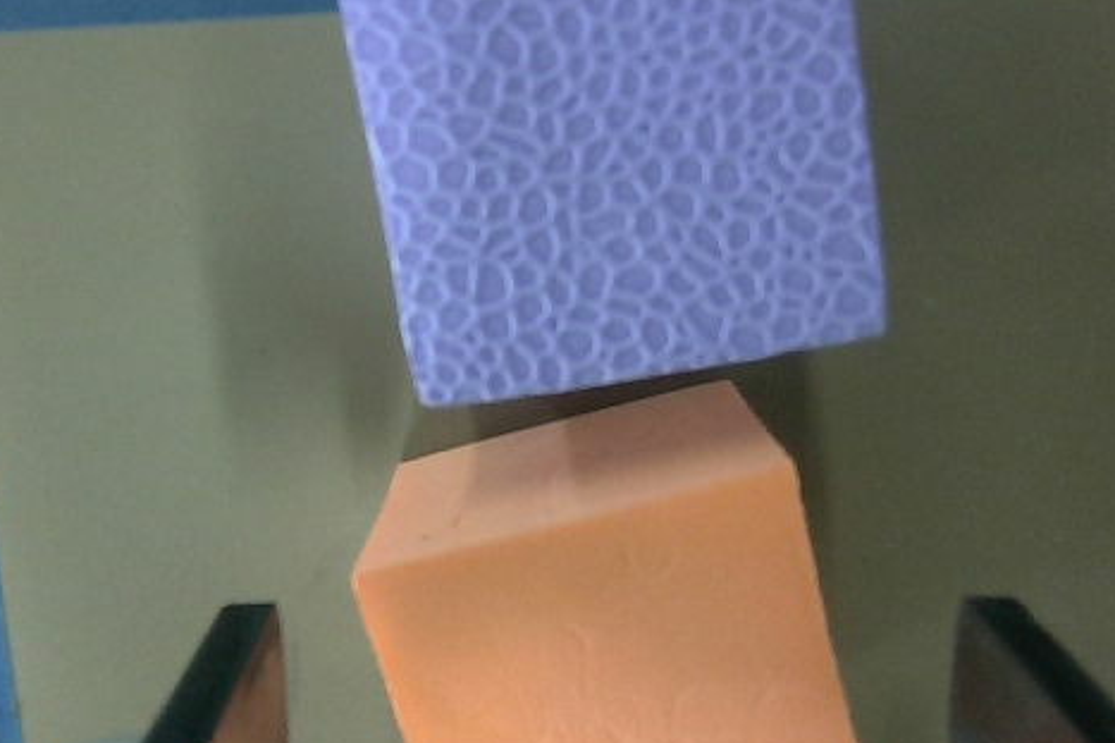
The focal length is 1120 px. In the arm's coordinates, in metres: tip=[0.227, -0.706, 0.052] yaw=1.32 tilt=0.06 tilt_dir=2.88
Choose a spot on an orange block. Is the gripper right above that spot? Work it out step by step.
Orange block: pixel (590, 596)
Spot straight below the gripper: (618, 623)
Error right in the image ≈ -0.004 m
Error up in the image ≈ 0.009 m
Image right, in the arm's axes = (cos(yaw), sin(yaw)) = (cos(1.32), sin(1.32)) = (0.248, 0.969)
Image up, in the arm's axes = (-sin(yaw), cos(yaw)) = (-0.969, 0.248)
Move = error right * image right + error up * image up = -0.004 * (0.248, 0.969) + 0.009 * (-0.969, 0.248) = (-0.010, -0.002) m
New position = tip + move = (0.227, -0.706) + (-0.010, -0.002) = (0.217, -0.708) m
Length of the move = sqrt((-0.010)^2 + (-0.002)^2) = 0.010 m
Lined up (within 0.02 m)? 0.010 < 0.02, so yes
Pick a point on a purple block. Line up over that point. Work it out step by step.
Purple block: pixel (605, 63)
Spot straight below the gripper: (618, 623)
Error right in the image ≈ -0.002 m
Error up in the image ≈ 0.076 m
Image right, in the arm's axes = (cos(yaw), sin(yaw)) = (cos(1.32), sin(1.32)) = (0.248, 0.969)
Image up, in the arm's axes = (-sin(yaw), cos(yaw)) = (-0.969, 0.248)
Move = error right * image right + error up * image up = -0.002 * (0.248, 0.969) + 0.076 * (-0.969, 0.248) = (-0.074, 0.017) m
New position = tip + move = (0.227, -0.706) + (-0.074, 0.017) = (0.153, -0.689) m
Length of the move = sqrt((-0.074)^2 + 0.017^2) = 0.076 m
Lined up to begin with (within 0.02 m)? 0.076 >= 0.02, so no
